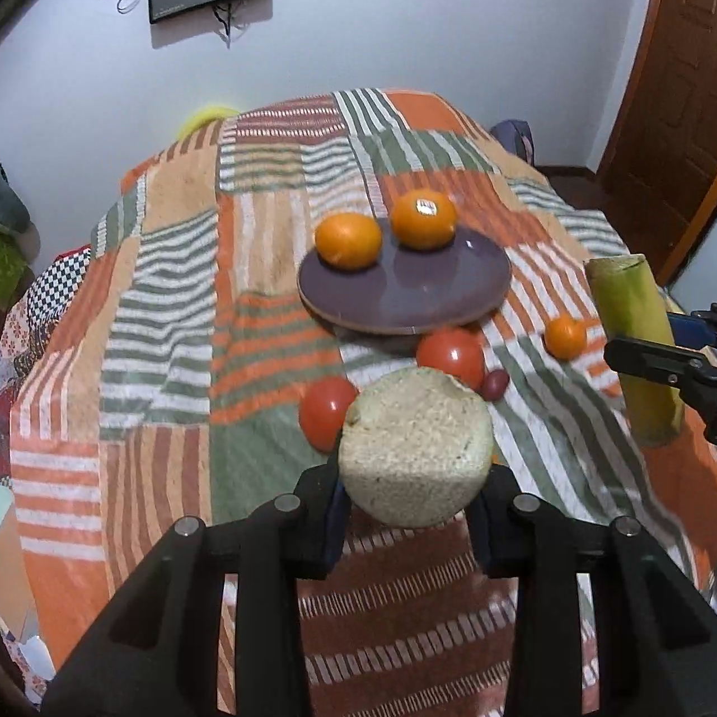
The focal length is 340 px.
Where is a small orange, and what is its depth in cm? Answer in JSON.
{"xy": [346, 240], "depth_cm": 29.4}
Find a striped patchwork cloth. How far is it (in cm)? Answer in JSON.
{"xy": [157, 407], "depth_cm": 21.0}
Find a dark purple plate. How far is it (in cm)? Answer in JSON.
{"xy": [408, 293], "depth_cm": 30.0}
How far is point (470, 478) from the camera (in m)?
0.078
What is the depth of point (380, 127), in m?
0.468
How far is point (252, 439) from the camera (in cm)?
21.9
